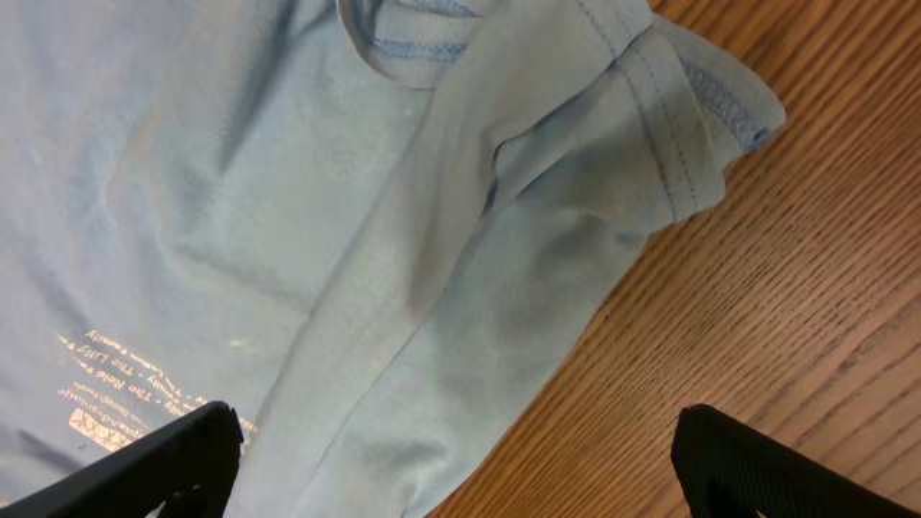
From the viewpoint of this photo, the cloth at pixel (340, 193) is 0.191 m away.
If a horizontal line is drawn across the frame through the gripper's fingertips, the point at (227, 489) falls below it.
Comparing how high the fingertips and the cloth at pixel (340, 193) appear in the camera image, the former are lower.
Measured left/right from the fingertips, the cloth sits 0.048 m left.
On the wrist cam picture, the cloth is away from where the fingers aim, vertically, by 0.015 m up.
